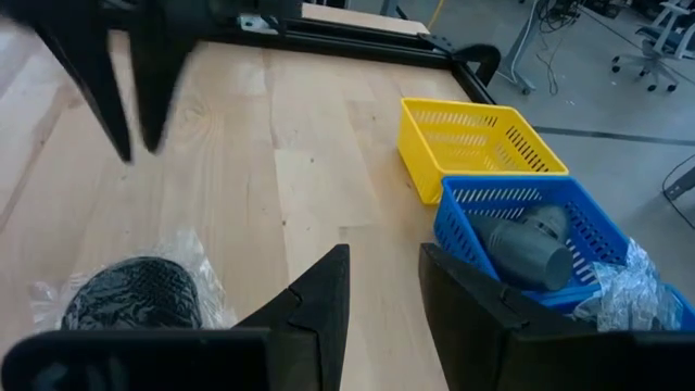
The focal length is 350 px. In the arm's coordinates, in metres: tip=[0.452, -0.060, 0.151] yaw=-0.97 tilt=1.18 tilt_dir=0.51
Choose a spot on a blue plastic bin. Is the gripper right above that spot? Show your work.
Blue plastic bin: pixel (491, 196)
Where the gripper would land: below the picture
Error right in the picture ≈ 0.145 m
Error up in the picture ≈ 0.169 m
Picture right, in the arm's axes = (cos(yaw), sin(yaw)) = (cos(-0.97), sin(-0.97)) = (0.565, -0.825)
Picture up, in the arm's axes = (-sin(yaw), cos(yaw)) = (0.825, 0.565)
Move = error right × picture right + error up × picture up = 0.145 × (0.565, -0.825) + 0.169 × (0.825, 0.565) = (0.221, -0.024) m
Target = tip + move = (0.452, -0.060) + (0.221, -0.024) = (0.673, -0.084) m
Distance to move = √(0.221² + (-0.024)²) = 0.222 m
Lined up (within 0.02 m)? 0.222 ≥ 0.02, so no
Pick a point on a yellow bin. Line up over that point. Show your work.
Yellow bin: pixel (462, 139)
Where the gripper would land: below the picture
Error right in the picture ≈ 0.152 m
Error up in the picture ≈ 0.285 m
Picture right, in the arm's axes = (cos(yaw), sin(yaw)) = (cos(-0.97), sin(-0.97)) = (0.565, -0.825)
Picture up, in the arm's axes = (-sin(yaw), cos(yaw)) = (0.825, 0.565)
Move = error right × picture right + error up × picture up = 0.152 × (0.565, -0.825) + 0.285 × (0.825, 0.565) = (0.321, 0.036) m
Target = tip + move = (0.452, -0.060) + (0.321, 0.036) = (0.773, -0.024) m
Distance to move = √(0.321² + 0.036²) = 0.323 m
Lined up to begin with (within 0.02 m)? 0.323 ≥ 0.02, so no
